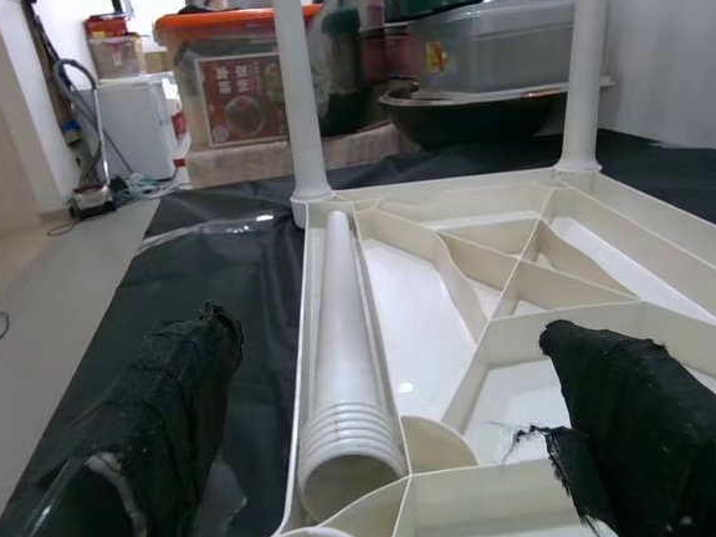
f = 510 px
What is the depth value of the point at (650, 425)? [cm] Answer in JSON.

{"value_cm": 7.2}

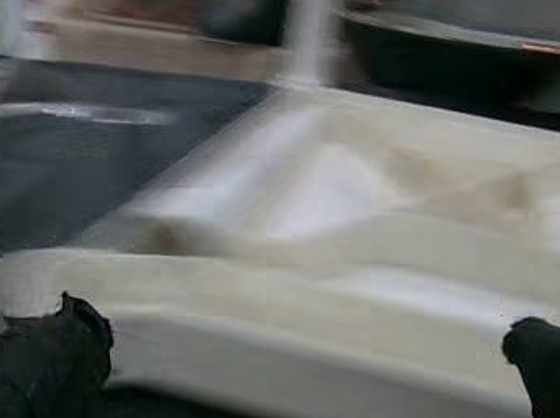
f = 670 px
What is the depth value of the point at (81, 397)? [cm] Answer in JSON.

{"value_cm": 9.0}

